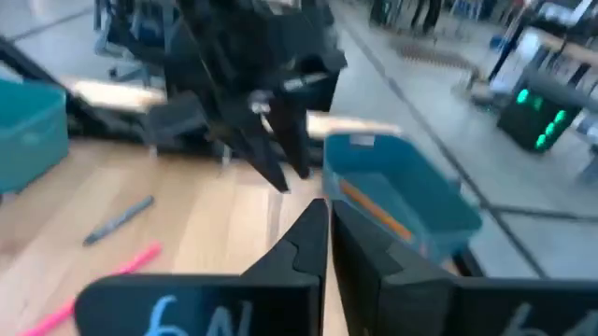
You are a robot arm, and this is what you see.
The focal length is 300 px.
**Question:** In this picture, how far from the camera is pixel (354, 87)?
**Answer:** 3250 millimeters.

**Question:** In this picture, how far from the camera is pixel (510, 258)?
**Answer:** 1633 millimeters.

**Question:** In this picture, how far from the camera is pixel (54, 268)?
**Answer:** 286 millimeters.

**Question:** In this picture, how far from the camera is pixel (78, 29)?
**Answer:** 2923 millimeters.

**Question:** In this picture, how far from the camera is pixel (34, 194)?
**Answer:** 349 millimeters.

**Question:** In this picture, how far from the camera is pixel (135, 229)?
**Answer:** 337 millimeters.

